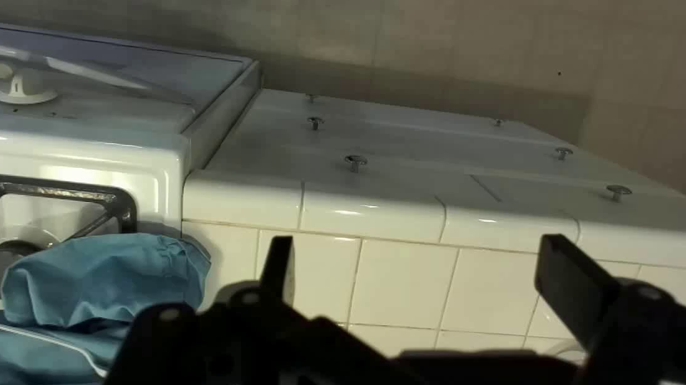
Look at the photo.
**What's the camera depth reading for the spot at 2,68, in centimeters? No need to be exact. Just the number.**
52

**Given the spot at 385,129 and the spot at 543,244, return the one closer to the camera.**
spot at 543,244

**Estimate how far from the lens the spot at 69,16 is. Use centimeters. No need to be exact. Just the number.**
97

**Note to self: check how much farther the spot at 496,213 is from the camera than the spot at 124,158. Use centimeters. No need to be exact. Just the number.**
8

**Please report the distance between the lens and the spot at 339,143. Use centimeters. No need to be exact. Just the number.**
67

